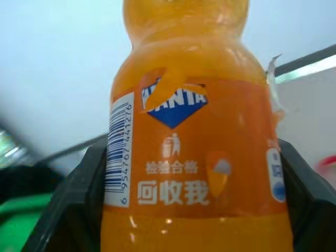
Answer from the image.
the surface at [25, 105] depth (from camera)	795 millimeters
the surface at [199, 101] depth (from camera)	59 millimeters
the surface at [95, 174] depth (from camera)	66 millimeters
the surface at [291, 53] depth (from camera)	481 millimeters
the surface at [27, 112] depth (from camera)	817 millimeters
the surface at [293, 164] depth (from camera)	69 millimeters
